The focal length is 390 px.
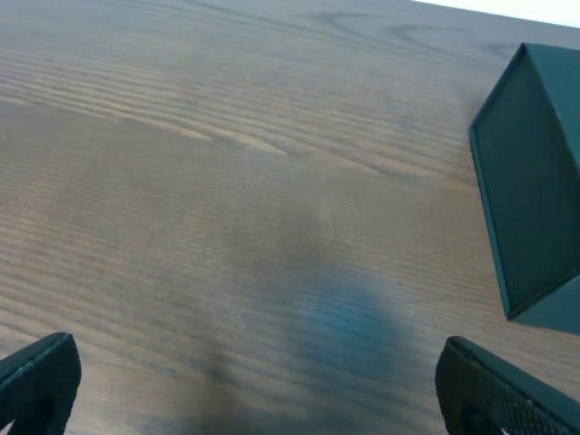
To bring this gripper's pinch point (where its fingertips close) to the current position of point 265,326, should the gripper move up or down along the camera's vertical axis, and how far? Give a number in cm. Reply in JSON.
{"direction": "down", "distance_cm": 2.8}

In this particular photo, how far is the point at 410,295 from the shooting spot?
247 millimetres

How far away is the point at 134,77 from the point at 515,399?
367mm

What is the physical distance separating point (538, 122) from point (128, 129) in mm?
287

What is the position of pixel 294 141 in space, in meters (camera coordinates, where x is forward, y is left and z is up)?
(0.321, -0.003, 0.061)

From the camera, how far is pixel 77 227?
24.2cm

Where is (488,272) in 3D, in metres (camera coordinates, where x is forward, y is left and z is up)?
(0.267, -0.129, -0.036)

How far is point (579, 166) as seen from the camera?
213mm

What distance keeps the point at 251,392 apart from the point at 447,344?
130 millimetres

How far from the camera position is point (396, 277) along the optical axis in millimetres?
254

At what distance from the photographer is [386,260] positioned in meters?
0.26

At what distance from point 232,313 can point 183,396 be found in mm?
51

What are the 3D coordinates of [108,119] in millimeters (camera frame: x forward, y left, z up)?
(309, 149, 81)

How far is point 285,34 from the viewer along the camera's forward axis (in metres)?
0.43

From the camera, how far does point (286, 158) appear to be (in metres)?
0.31

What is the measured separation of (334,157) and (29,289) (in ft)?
0.75

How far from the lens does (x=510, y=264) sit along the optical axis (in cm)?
25.8

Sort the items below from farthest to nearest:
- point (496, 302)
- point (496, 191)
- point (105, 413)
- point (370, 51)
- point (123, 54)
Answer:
1. point (370, 51)
2. point (123, 54)
3. point (496, 191)
4. point (496, 302)
5. point (105, 413)

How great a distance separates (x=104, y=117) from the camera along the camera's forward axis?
1.017 feet

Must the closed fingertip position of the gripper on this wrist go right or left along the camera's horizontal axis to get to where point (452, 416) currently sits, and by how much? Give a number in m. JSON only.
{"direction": "right", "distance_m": 0.046}

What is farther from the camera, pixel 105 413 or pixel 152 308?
pixel 152 308

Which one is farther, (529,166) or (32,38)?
(32,38)

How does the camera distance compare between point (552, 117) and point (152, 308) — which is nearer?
point (152, 308)

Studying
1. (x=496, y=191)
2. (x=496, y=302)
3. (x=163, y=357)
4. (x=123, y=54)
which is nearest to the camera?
(x=163, y=357)

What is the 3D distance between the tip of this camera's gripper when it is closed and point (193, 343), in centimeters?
12.6

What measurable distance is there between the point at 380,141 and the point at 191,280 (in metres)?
0.20

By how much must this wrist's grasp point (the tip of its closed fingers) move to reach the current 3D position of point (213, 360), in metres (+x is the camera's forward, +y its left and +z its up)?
(0.110, 0.031, -0.042)
